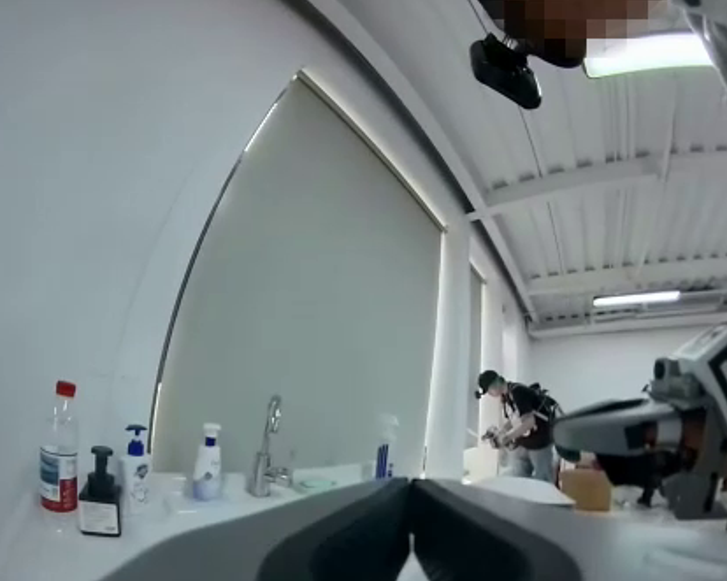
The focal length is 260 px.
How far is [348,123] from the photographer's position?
1480 millimetres

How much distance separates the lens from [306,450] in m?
0.909

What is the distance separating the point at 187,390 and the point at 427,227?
184.8 cm

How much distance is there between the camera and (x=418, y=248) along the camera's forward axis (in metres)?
1.856

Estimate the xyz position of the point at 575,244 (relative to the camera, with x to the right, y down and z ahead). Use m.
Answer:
(2.319, -0.619, 2.461)

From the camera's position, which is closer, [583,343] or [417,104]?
[417,104]

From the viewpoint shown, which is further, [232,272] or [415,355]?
[415,355]

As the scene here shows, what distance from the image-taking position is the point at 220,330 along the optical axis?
0.807 metres

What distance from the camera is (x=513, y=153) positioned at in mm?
1794

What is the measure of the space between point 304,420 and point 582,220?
9.613 feet

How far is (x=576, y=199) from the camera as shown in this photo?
1945 mm

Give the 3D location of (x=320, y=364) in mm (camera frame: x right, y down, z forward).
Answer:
(-181, 298, 1059)

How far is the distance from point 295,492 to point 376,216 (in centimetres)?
138.8

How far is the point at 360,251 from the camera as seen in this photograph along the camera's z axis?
1389 mm

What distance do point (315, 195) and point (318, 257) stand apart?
0.293 meters

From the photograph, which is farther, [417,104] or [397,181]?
[397,181]

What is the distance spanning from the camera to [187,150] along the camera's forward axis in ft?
2.227

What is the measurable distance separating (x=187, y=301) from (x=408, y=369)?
1.190m

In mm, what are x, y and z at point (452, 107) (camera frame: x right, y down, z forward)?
(545, -1250, 1610)

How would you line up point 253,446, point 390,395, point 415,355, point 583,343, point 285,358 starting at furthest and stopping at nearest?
point 583,343
point 415,355
point 390,395
point 285,358
point 253,446

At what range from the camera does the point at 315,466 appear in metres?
0.913

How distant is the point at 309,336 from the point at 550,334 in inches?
166.52

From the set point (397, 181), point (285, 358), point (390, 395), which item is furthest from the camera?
point (397, 181)
